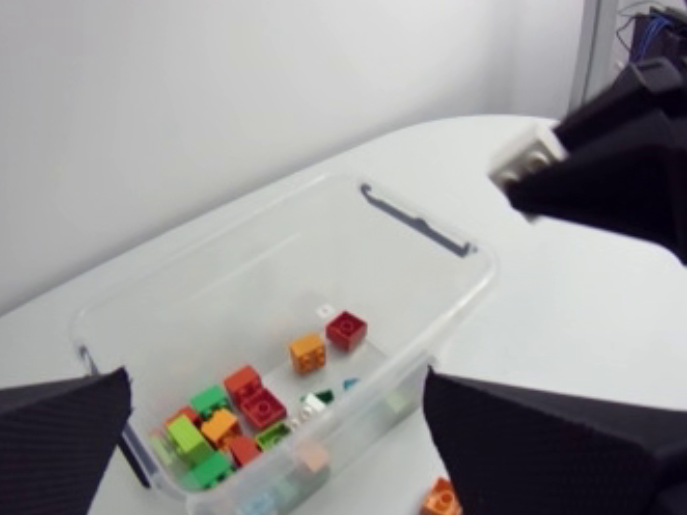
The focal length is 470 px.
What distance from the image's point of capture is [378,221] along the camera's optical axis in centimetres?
42.8

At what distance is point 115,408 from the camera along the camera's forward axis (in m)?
0.09

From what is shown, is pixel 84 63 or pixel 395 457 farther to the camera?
pixel 84 63

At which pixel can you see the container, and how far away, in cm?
[430,254], 39.8 cm

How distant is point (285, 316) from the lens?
45.8 centimetres

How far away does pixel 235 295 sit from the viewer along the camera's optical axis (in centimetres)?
40.1

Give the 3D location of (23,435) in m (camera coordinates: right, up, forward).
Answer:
(-0.047, -0.027, 0.055)

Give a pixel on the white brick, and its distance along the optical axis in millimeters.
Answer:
(526, 148), 179 millimeters

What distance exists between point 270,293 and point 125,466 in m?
0.22

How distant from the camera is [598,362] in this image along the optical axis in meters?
0.47

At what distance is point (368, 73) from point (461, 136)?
0.707 feet

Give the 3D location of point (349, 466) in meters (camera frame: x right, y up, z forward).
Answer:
(0.010, -0.188, 0.398)

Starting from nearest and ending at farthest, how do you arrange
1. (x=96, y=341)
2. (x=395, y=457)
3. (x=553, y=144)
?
(x=553, y=144) < (x=96, y=341) < (x=395, y=457)

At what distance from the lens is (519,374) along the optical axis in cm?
46.9

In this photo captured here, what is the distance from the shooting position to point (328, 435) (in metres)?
0.25

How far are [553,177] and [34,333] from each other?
60.1 centimetres

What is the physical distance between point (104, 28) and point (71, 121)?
124 mm

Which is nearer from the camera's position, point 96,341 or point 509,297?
point 96,341

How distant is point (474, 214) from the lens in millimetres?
669
